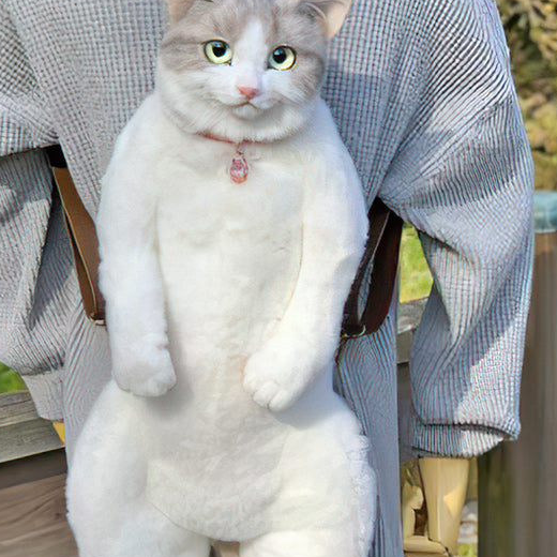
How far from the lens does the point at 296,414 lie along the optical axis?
3.16 ft

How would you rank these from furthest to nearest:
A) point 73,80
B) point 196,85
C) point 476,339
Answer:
point 476,339
point 73,80
point 196,85

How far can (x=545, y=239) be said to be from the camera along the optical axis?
1.77m

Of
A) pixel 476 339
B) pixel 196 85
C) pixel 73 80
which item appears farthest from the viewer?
pixel 476 339

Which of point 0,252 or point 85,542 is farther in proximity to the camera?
point 0,252

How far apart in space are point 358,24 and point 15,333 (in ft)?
1.63

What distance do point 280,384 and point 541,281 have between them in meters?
0.97

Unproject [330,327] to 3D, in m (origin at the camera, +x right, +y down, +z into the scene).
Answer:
(0.04, 0.04, 0.93)

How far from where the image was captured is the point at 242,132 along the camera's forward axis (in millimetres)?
898

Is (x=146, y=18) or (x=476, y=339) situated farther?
(x=476, y=339)

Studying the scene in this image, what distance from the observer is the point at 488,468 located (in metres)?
1.88

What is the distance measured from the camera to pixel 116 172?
3.05ft

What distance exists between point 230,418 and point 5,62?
0.43 metres

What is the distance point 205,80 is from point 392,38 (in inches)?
10.3

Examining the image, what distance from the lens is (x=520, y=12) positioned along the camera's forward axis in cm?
513

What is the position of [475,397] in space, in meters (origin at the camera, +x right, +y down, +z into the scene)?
(0.22, 0.13, 1.25)

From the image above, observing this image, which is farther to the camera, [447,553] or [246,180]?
[447,553]

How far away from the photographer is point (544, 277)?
1786 millimetres

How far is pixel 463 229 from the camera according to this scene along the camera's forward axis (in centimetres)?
116

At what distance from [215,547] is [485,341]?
0.39 meters

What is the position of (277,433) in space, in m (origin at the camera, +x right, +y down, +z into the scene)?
(0.00, 0.14, 0.96)

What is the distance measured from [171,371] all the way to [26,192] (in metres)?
0.34

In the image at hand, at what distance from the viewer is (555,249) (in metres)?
1.77
